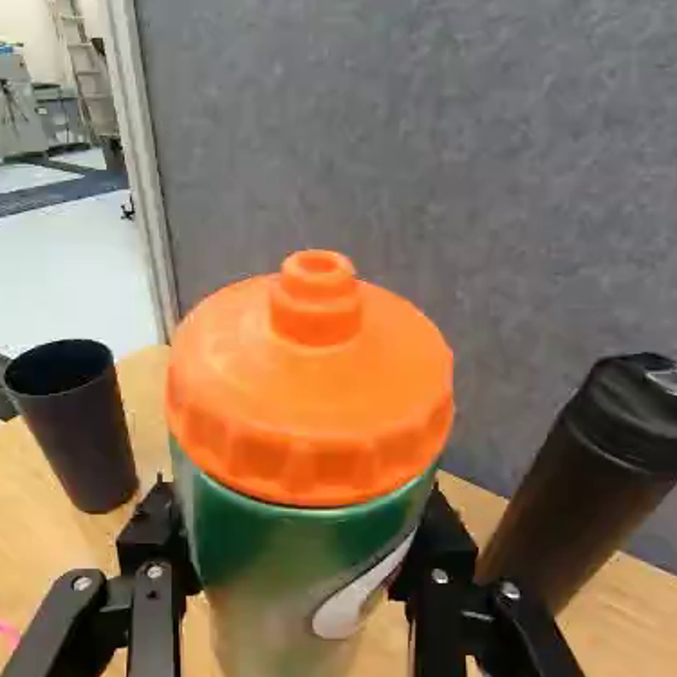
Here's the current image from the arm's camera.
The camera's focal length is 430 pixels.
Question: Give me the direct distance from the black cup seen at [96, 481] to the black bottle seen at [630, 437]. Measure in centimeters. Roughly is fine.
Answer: 43

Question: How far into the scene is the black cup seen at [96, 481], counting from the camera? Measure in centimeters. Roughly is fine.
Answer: 43

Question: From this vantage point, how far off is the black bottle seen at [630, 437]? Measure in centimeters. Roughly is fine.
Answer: 24

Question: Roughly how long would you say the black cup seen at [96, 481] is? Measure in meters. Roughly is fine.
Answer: 0.18

